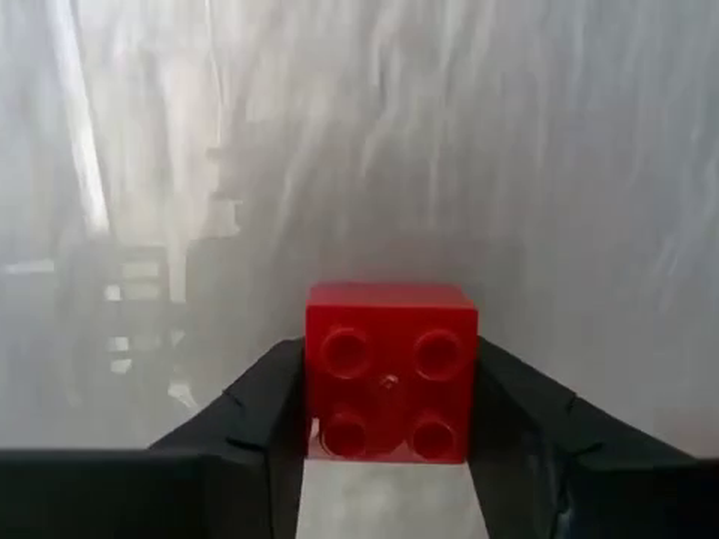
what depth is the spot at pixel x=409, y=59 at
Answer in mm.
102 millimeters
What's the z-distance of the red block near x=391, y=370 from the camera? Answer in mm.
89 millimeters
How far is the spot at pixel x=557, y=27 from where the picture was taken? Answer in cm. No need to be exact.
11 centimeters
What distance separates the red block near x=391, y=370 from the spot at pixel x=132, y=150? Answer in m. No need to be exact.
0.07 meters
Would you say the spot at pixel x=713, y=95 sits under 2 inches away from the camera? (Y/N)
N
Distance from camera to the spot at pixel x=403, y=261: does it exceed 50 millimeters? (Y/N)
Y
